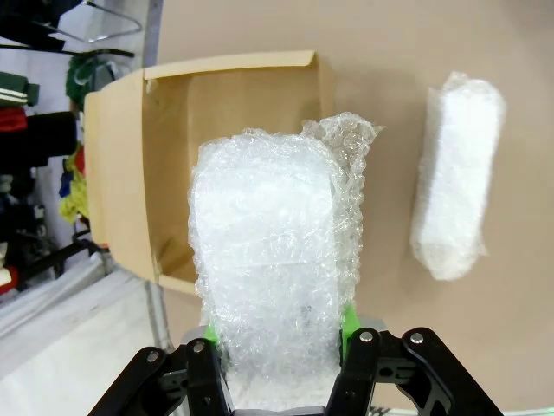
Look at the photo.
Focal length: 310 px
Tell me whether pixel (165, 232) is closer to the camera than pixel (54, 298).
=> Yes.
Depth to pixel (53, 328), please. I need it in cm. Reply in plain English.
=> Close to 110.0 centimeters.
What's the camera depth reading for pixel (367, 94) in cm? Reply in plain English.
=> The depth is 31.0 centimeters.
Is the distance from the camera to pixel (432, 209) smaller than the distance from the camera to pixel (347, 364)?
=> No.
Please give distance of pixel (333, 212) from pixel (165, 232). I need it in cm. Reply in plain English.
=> It comes to 30.5 centimeters.
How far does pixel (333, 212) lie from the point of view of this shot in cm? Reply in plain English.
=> I'd estimate 9.9 centimeters.
